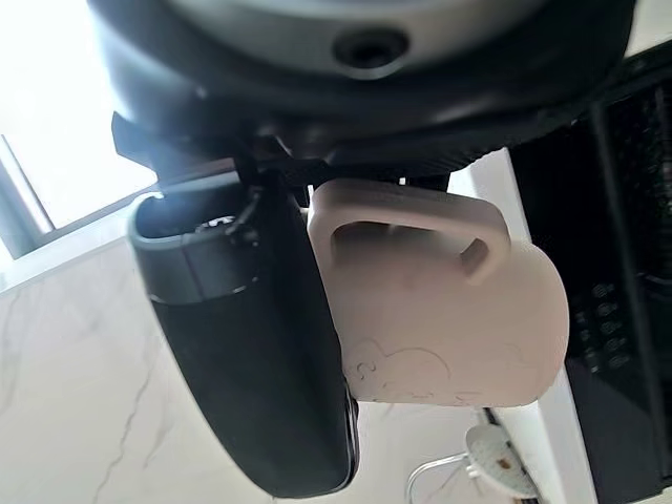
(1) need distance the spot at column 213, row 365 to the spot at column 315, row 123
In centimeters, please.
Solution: Approx. 4.5cm.
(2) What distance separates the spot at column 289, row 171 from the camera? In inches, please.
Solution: Approx. 2.4in.
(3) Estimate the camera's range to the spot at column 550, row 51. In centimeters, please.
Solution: Approx. 4.2cm.
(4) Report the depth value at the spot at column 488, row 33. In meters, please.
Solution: Approx. 0.040m.
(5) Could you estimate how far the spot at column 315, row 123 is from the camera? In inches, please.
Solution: Approx. 1.9in.
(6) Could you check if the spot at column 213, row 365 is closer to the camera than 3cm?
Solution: No.
